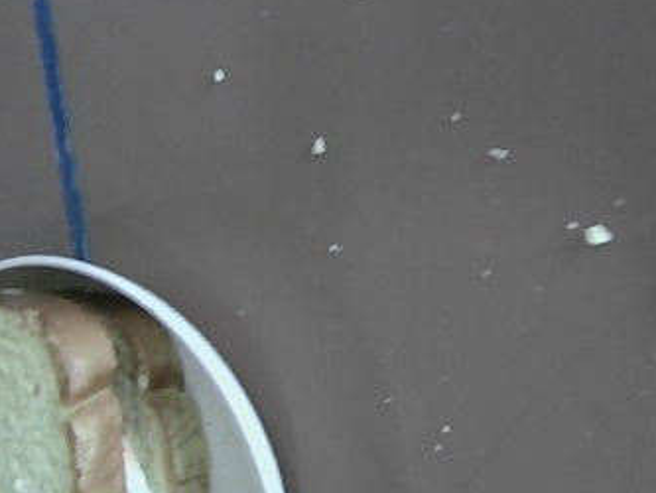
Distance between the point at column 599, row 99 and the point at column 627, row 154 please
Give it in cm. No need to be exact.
About 2 centimetres apart.
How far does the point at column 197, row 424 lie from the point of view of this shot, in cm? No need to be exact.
It's 34 centimetres away.
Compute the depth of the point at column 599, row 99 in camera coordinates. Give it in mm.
Around 253 millimetres.
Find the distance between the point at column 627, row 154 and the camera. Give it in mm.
Somewhere near 251 millimetres.
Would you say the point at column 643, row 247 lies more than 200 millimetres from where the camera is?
yes
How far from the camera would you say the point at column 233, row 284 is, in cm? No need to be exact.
That's 33 centimetres.
